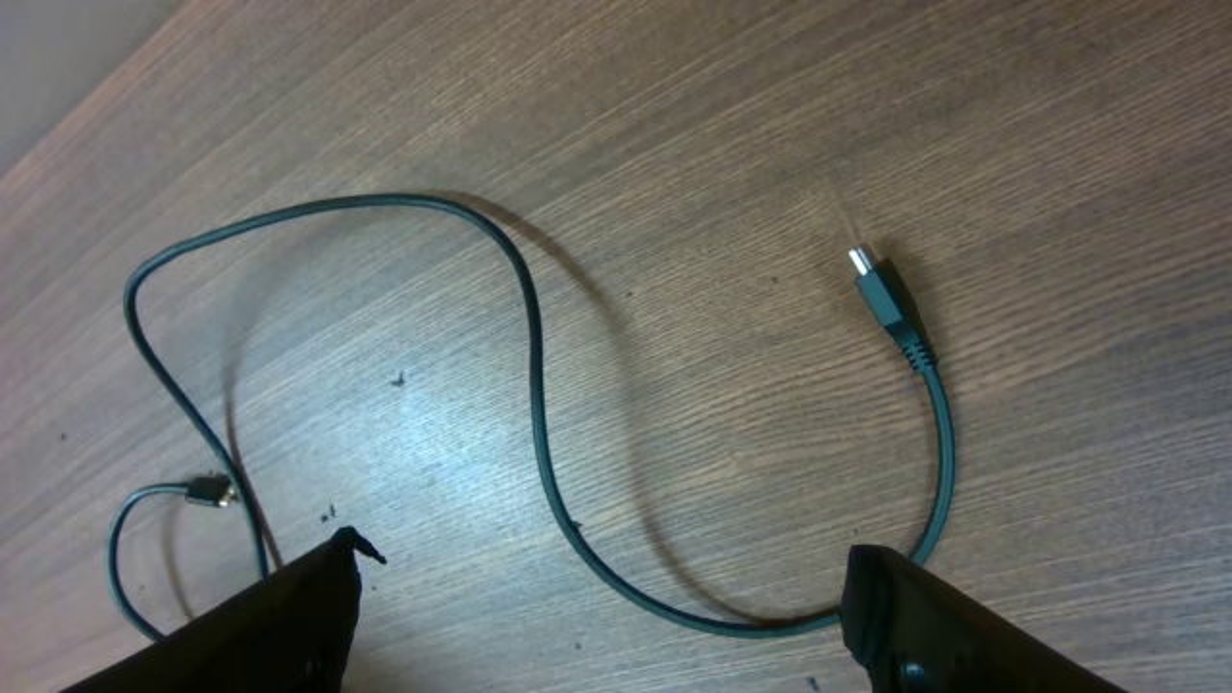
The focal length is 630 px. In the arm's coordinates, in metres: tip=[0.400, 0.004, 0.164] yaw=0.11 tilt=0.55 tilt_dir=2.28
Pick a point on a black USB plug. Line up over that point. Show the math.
Black USB plug: pixel (882, 289)
Spot straight below the gripper: (749, 438)
Offset right in the image ≈ 0.050 m
Offset up in the image ≈ 0.058 m
Image right, in the arm's axes = (cos(yaw), sin(yaw)) = (cos(0.11), sin(0.11)) = (0.994, 0.110)
Image up, in the arm's axes = (-sin(yaw), cos(yaw)) = (-0.110, 0.994)
Move = offset right × image right + offset up × image up = 0.050 × (0.994, 0.110) + 0.058 × (-0.110, 0.994) = (0.043, 0.063) m
New position = tip + move = (0.400, 0.004) + (0.043, 0.063) = (0.443, 0.067) m
Length of the move = √(0.043² + 0.063²) = 0.076 m
Lined up to begin with (within 0.02 m)? 0.076 ≥ 0.02, so no
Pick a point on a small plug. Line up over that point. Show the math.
Small plug: pixel (212, 489)
Spot straight below the gripper: (749, 438)
Offset right in the image ≈ -0.313 m
Offset up in the image ≈ -0.047 m
Image right, in the arm's axes = (cos(yaw), sin(yaw)) = (cos(0.11), sin(0.11)) = (0.994, 0.110)
Image up, in the arm's axes = (-sin(yaw), cos(yaw)) = (-0.110, 0.994)
Move = offset right × image right + offset up × image up = -0.313 × (0.994, 0.110) + (-0.047) × (-0.110, 0.994) = (-0.306, -0.081) m
New position = tip + move = (0.400, 0.004) + (-0.306, -0.081) = (0.094, -0.077) m
Length of the move = √((-0.306)² + (-0.081)²) = 0.317 m
Lined up to begin with (within 0.02 m)? 0.317 ≥ 0.02, so no
